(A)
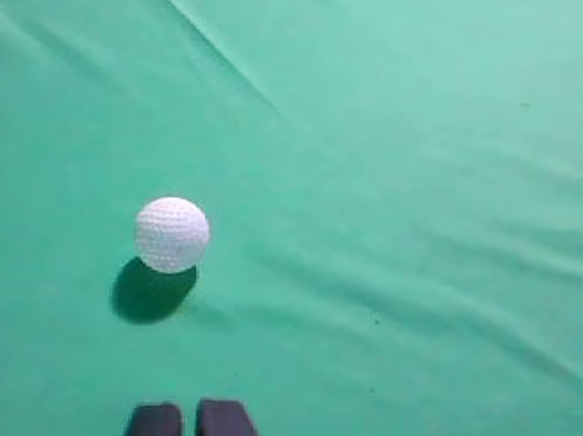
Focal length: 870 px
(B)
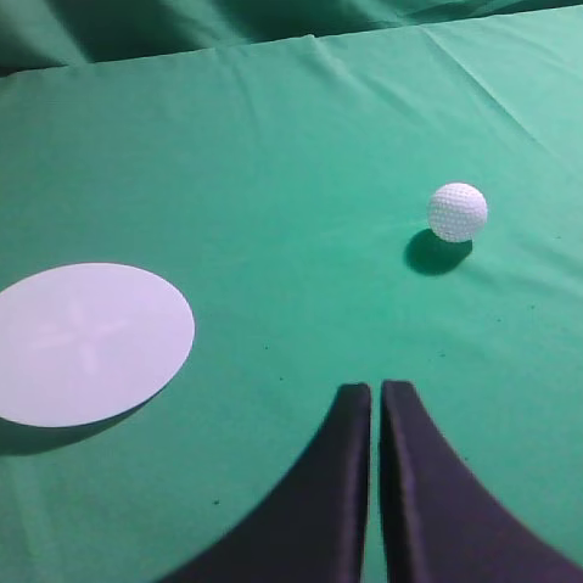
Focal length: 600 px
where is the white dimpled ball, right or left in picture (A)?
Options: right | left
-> left
